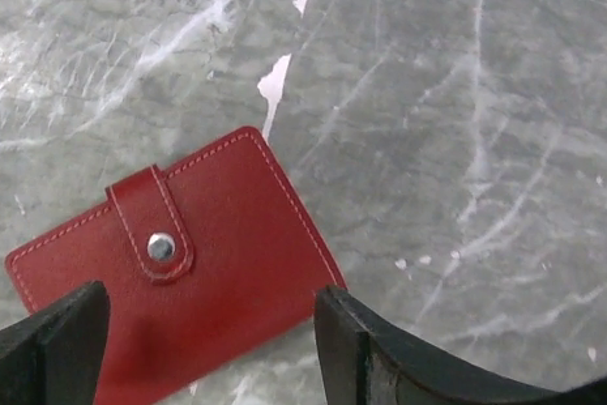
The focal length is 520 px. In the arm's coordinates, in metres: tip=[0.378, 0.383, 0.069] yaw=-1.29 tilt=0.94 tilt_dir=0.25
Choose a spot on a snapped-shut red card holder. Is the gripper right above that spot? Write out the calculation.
Snapped-shut red card holder: pixel (234, 227)
Where the gripper would land: (217, 284)
Error right in the image ≈ 0.006 m
Error up in the image ≈ 0.021 m
Image right, in the arm's axes = (cos(yaw), sin(yaw)) = (cos(-1.29), sin(-1.29)) = (0.277, -0.961)
Image up, in the arm's axes = (-sin(yaw), cos(yaw)) = (0.961, 0.277)
Move = error right × image right + error up × image up = 0.006 × (0.277, -0.961) + 0.021 × (0.961, 0.277) = (0.022, 0.000) m
New position = tip + move = (0.378, 0.383) + (0.022, 0.000) = (0.400, 0.383) m
Length of the move = √(0.022² + 0.000²) = 0.022 m
Lined up (within 0.02 m)? 0.022 ≥ 0.02, so no
